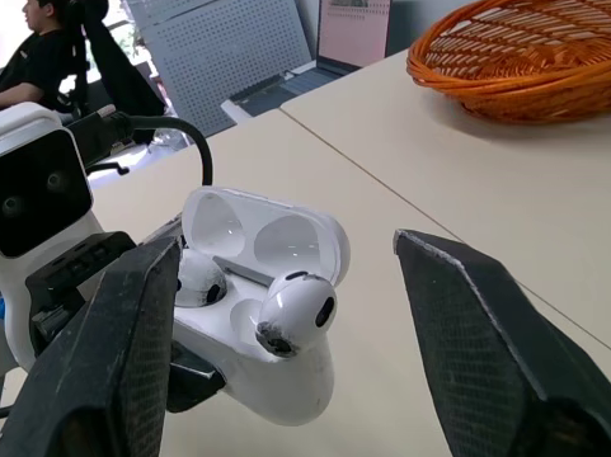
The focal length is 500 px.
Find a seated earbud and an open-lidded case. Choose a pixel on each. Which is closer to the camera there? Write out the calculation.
Seated earbud: at (296, 314), depth ~ 12.1 cm
Open-lidded case: at (261, 238), depth ~ 14.9 cm
Depths: 12.1 < 14.9
Answer: seated earbud
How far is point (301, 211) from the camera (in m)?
0.137
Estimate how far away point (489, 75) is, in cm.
59.9
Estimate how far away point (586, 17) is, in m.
0.575
